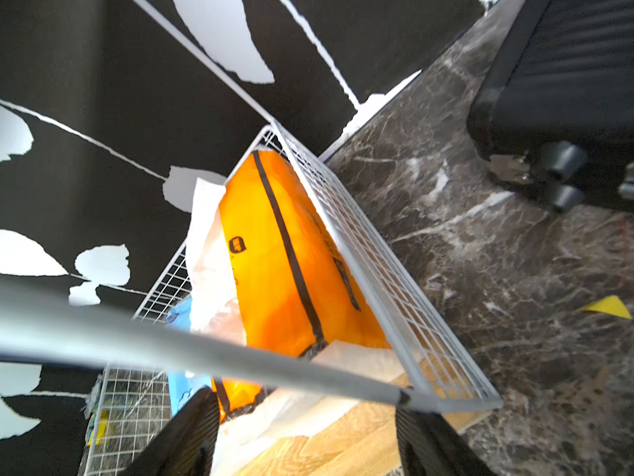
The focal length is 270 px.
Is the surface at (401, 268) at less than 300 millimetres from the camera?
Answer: Yes.
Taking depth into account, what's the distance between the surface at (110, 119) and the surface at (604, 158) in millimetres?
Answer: Around 331 millimetres.
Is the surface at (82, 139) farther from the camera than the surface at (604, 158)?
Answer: Yes.
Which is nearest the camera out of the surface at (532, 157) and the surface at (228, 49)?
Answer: The surface at (532, 157), it seems.
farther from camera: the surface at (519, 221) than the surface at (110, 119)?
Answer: No.
